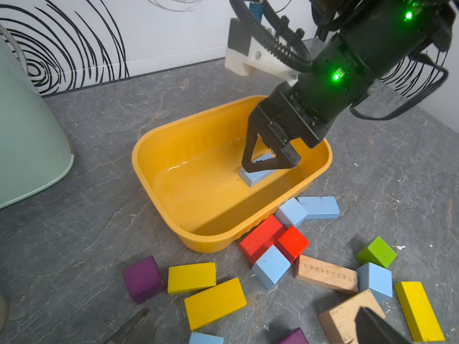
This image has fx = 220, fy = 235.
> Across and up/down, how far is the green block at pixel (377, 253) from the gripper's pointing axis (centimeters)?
15.6 centimeters right; 10.3 centimeters down
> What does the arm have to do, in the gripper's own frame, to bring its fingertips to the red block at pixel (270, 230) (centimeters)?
2.1 centimeters right; 8.2 centimeters down; 16.5 centimeters forward
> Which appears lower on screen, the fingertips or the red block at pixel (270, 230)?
the fingertips
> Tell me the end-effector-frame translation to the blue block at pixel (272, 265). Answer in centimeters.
2.0 centimeters right; 9.0 centimeters down; 11.7 centimeters forward
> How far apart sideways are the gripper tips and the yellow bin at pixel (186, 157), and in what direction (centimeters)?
10.2 centimeters left
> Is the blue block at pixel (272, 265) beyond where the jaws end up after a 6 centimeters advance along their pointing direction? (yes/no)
yes
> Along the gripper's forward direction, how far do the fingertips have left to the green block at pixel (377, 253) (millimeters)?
148 millimeters
